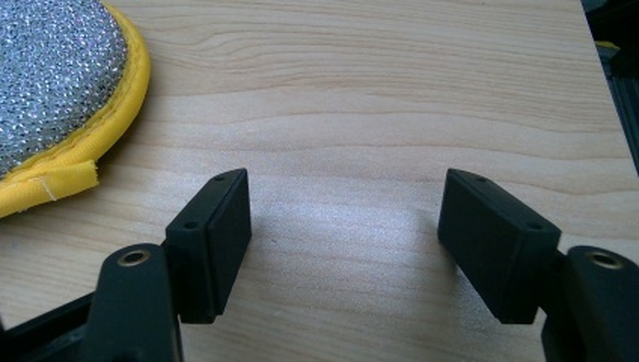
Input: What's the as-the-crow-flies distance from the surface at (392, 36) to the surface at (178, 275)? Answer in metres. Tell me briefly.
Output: distance from the surface at (392, 36) to the surface at (178, 275) is roughly 0.138 m
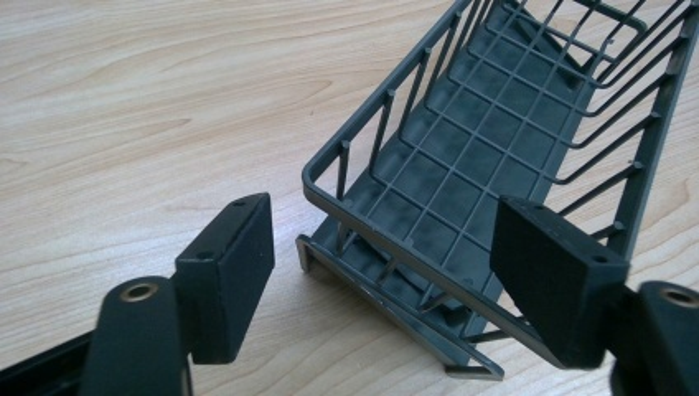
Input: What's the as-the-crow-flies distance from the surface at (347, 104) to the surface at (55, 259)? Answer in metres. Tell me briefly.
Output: distance from the surface at (347, 104) to the surface at (55, 259) is roughly 0.189 m
